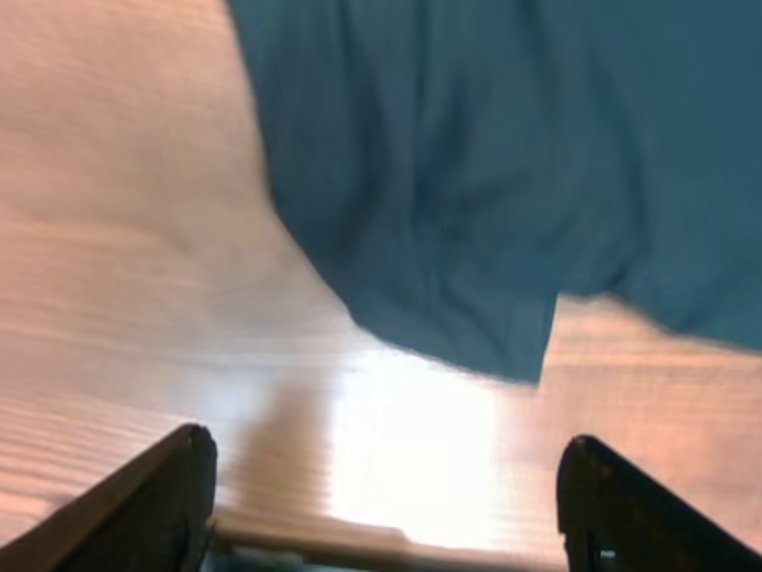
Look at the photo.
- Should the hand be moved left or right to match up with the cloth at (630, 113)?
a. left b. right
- b
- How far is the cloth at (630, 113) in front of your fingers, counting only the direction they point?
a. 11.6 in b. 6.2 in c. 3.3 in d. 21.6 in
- a
